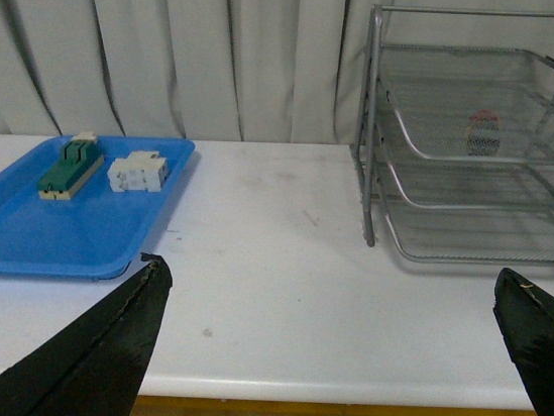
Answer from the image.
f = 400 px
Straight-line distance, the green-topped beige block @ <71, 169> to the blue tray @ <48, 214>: 8.0 cm.
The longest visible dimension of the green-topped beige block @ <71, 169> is 12.0 cm.
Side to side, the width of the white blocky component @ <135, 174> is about 8.4 cm.
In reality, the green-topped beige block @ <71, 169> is 5.6 cm wide.
